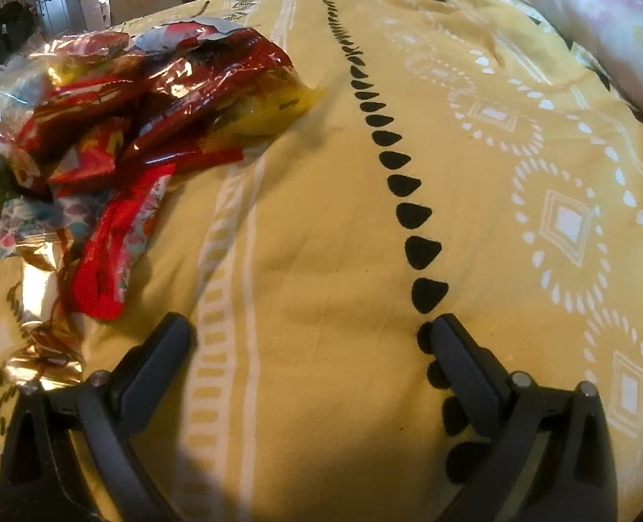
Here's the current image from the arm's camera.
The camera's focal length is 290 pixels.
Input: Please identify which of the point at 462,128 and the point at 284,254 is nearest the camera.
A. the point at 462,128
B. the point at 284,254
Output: B.
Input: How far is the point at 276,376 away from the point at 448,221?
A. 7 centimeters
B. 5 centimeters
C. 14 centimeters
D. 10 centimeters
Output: D.
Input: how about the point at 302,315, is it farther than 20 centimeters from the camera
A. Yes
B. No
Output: B.
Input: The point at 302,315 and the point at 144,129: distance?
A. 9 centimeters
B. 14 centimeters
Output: B.
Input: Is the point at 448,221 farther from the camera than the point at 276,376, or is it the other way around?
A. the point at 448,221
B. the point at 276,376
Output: A.
